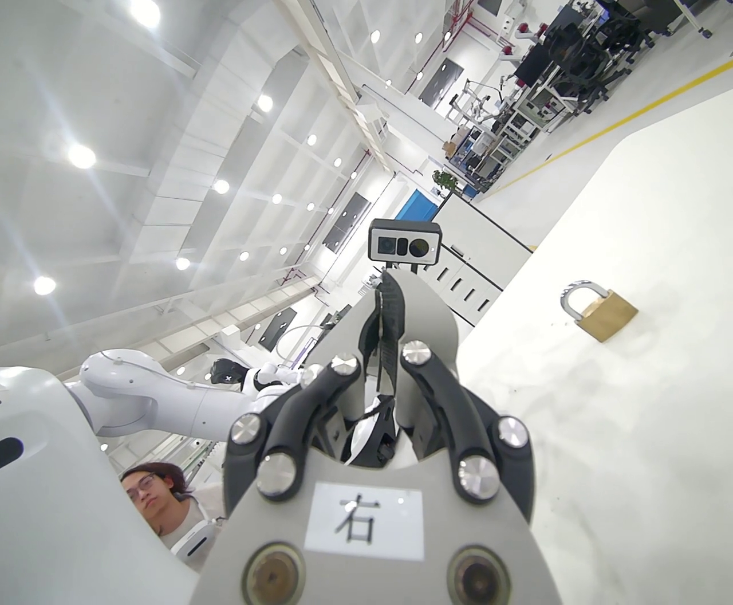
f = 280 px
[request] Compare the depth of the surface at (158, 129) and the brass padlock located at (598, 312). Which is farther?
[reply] the surface at (158, 129)
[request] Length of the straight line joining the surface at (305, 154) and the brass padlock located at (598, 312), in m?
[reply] 6.274 metres
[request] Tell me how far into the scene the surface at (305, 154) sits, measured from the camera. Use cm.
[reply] 564.1 centimetres
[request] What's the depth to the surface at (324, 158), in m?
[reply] 6.142 metres
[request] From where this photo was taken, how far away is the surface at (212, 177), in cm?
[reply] 411.8 centimetres
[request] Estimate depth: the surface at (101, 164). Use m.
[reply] 2.770 metres
